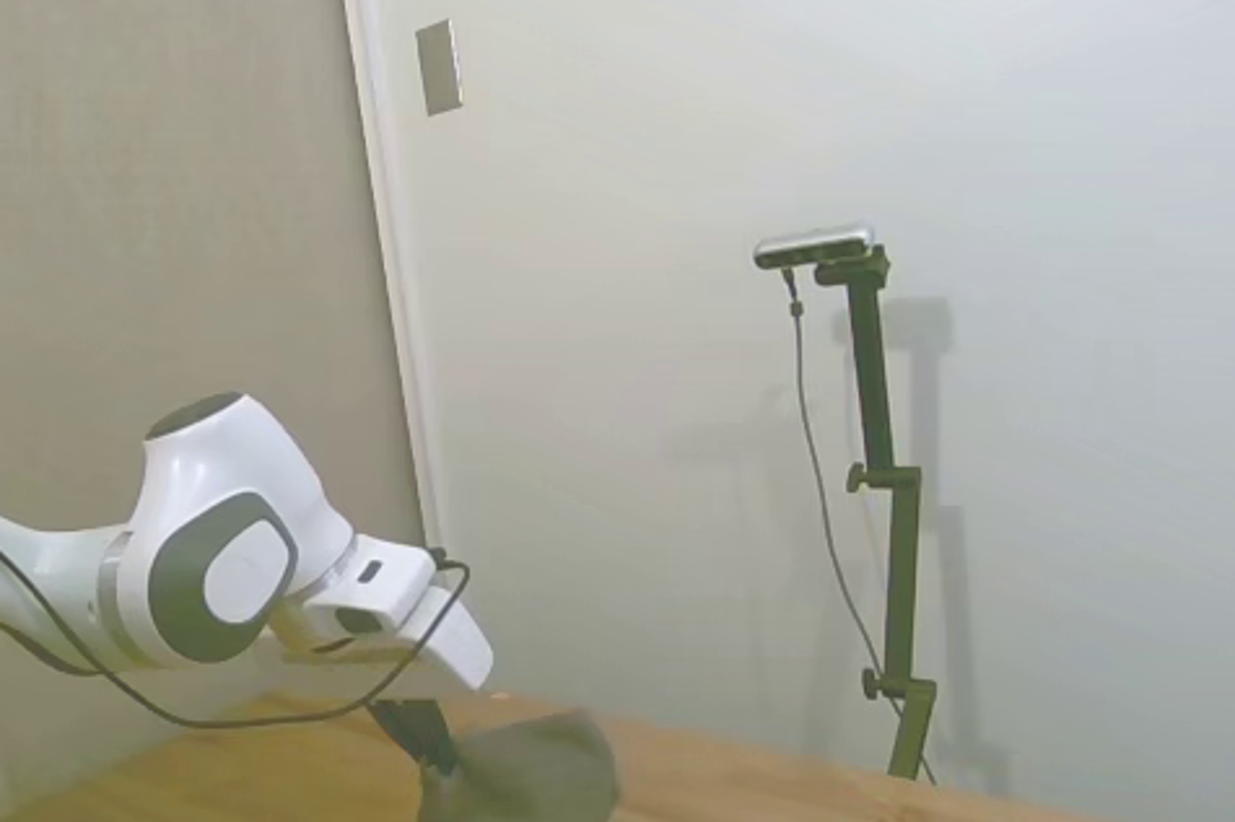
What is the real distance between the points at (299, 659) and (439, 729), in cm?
12.4
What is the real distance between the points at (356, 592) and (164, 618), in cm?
13.9
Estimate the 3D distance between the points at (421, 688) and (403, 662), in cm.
2.6
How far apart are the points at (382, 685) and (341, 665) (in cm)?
3.5
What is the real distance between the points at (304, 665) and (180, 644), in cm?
19.4
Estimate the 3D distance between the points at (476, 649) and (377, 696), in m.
0.110
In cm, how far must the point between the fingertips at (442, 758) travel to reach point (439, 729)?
3.4
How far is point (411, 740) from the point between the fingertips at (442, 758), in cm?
3.7
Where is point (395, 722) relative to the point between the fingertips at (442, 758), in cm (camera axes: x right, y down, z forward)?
-3.5, -3.5, -3.1
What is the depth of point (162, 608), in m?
0.578
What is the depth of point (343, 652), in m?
0.744
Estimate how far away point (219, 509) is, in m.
0.610
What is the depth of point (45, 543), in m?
0.646
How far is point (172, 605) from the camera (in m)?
0.578
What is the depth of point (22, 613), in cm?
63.0
